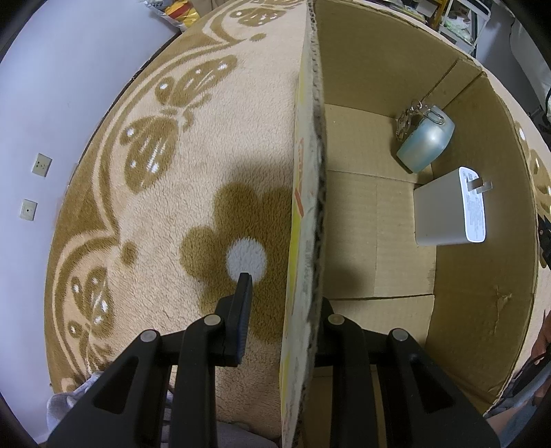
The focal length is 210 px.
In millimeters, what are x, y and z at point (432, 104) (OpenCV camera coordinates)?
(140, -106, 124)

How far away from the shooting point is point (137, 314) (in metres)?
0.158

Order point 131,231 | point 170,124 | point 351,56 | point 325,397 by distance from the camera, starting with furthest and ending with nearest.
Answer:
point 170,124
point 131,231
point 325,397
point 351,56

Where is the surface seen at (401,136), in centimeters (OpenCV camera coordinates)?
(11.7, -8.0, 15.6)

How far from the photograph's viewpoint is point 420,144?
125 millimetres

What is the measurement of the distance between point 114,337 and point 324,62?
0.317m

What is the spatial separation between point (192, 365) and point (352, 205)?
0.148 m

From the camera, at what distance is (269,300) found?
154 millimetres

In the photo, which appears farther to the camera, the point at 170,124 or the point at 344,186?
the point at 170,124

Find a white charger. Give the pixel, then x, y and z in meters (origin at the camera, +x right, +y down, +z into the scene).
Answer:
[448,210], at (0.124, -0.010, 0.112)

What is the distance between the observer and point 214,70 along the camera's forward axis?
20.2cm

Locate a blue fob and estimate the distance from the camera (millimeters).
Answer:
[425, 141], 121 millimeters

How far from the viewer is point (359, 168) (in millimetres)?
159

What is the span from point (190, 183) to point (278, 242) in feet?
0.305

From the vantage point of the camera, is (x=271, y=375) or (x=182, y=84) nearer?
(x=271, y=375)

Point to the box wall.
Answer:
(307,207)

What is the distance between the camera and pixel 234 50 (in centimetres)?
20.6

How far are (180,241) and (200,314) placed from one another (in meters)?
0.063

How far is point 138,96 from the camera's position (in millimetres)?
215

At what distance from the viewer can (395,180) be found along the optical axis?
0.520 ft
